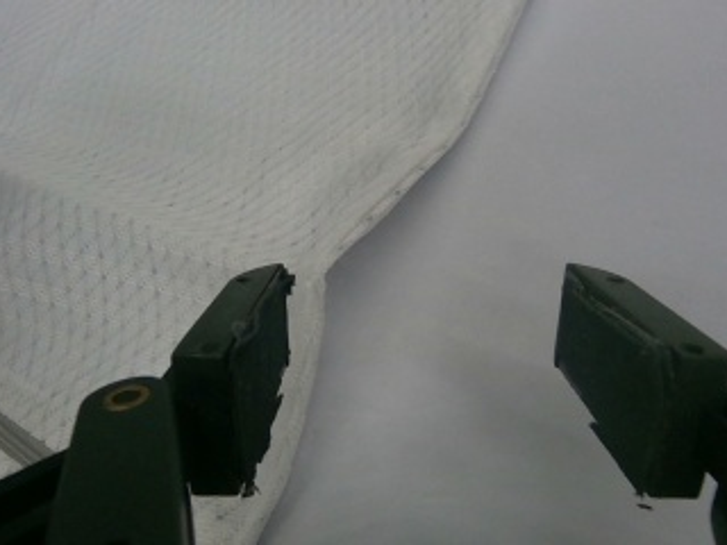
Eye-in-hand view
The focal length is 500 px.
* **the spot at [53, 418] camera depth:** 15.0 centimetres
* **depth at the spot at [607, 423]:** 8.0 centimetres
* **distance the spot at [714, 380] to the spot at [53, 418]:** 16.7 centimetres
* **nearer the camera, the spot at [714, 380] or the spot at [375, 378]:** The spot at [714, 380]
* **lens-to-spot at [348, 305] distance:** 15.9 centimetres
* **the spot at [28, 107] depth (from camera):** 21.8 centimetres
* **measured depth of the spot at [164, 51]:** 22.0 centimetres
